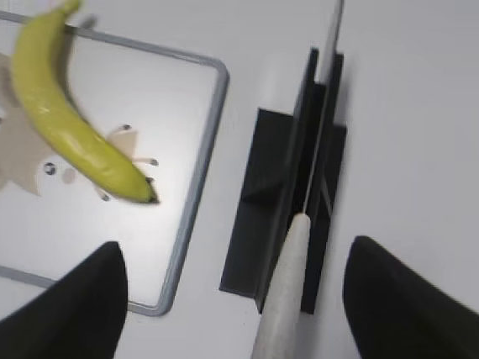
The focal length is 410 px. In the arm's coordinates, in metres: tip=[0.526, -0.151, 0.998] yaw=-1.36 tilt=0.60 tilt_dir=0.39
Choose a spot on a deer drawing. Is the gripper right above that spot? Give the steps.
Deer drawing: at (19, 151)
Spot straight below the gripper: (264, 259)
Gap right in the image ~ -0.203 m
Gap up in the image ~ 0.090 m
Image right, in the arm's axes = (cos(yaw), sin(yaw)) = (cos(-1.36), sin(-1.36)) = (0.209, -0.978)
Image up, in the arm's axes = (-sin(yaw), cos(yaw)) = (0.978, 0.209)
Move = gap right * image right + gap up * image up = -0.203 * (0.209, -0.978) + 0.090 * (0.978, 0.209) = (0.046, 0.217) m
Goal = tip + move = (0.526, -0.151) + (0.046, 0.217) = (0.572, 0.066) m
Distance to move = sqrt(0.046**2 + 0.217**2) = 0.222 m
Lined up (within 0.02 m)? 0.222 >= 0.02, so no
